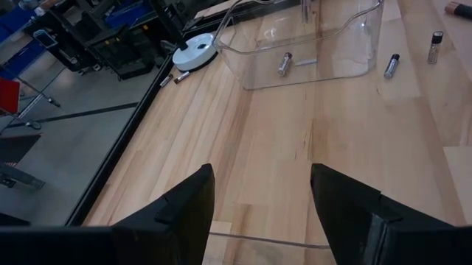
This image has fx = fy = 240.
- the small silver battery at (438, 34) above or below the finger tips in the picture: above
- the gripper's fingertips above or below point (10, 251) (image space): above
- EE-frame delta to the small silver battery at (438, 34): 0.243 m to the right / 0.073 m up / 0.229 m forward
